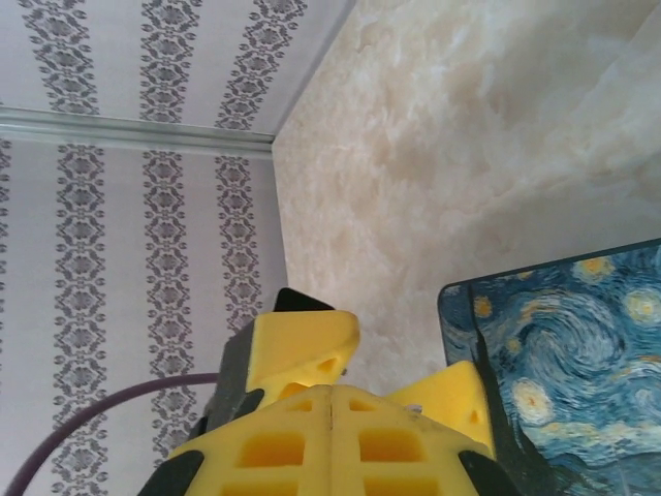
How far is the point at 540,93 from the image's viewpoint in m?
0.280

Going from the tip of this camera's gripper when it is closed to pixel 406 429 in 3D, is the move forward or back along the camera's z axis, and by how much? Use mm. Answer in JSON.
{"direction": "back", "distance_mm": 23}

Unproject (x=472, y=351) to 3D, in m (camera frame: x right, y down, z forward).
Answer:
(0.085, 0.060, 0.243)

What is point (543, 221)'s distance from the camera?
0.281 meters

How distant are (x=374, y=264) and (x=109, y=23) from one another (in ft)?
1.548

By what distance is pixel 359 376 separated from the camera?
51.9 centimetres

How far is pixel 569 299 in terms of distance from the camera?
187mm

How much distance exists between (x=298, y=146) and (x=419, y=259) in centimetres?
36.4

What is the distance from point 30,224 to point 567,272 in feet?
2.482

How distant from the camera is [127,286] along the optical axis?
68.8cm

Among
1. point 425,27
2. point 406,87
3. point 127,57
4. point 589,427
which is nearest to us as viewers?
point 589,427

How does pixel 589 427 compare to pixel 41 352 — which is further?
pixel 41 352

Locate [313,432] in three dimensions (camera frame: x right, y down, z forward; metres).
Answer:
(-0.003, 0.031, 0.070)

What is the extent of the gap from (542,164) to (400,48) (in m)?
0.222

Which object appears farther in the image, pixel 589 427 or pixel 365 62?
pixel 365 62

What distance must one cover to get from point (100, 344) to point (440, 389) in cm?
64.3

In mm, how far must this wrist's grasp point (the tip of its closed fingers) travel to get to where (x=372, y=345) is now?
408

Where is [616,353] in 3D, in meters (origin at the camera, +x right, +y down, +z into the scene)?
(0.120, 0.043, 0.169)

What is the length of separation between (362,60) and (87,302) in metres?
0.560

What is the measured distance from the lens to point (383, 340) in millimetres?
467

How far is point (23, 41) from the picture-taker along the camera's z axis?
543 mm

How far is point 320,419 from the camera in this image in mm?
74

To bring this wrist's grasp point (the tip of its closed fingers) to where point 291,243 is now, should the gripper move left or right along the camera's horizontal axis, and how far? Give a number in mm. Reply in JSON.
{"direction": "left", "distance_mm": 70}

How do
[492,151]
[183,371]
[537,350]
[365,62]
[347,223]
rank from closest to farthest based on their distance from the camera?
[537,350] → [492,151] → [365,62] → [347,223] → [183,371]

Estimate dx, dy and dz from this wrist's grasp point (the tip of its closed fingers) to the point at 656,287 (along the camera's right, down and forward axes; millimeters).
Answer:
(125, -22, 62)

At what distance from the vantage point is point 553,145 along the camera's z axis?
272mm
